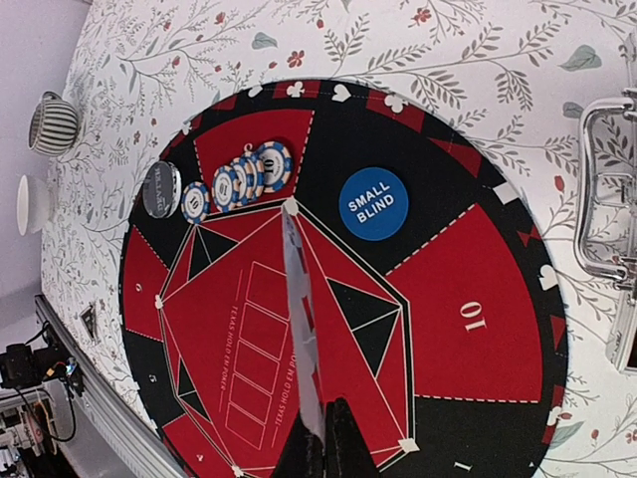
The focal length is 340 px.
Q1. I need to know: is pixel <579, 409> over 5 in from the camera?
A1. Yes

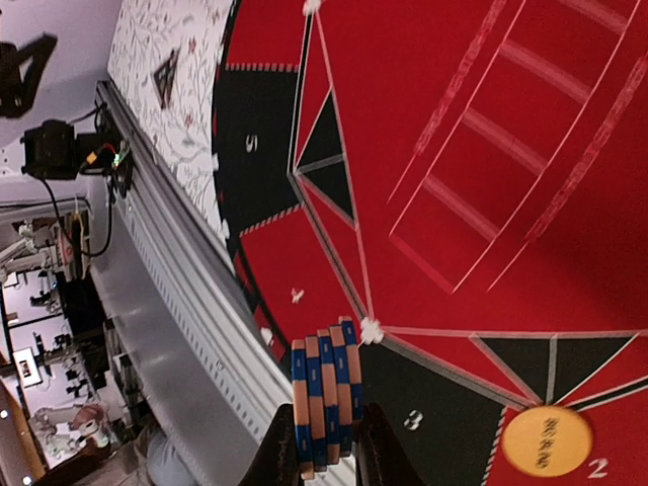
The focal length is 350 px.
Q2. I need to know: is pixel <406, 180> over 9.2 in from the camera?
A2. No

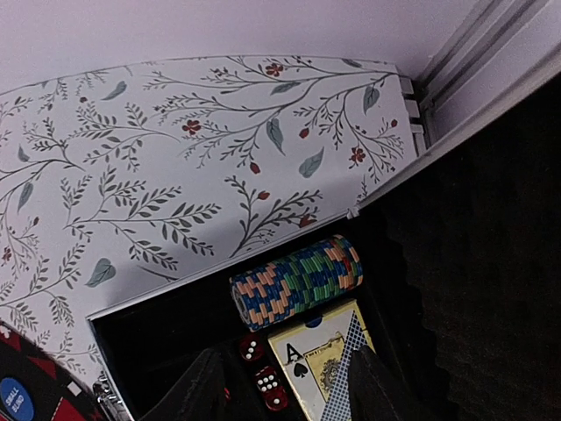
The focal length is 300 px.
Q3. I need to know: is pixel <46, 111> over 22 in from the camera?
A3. No

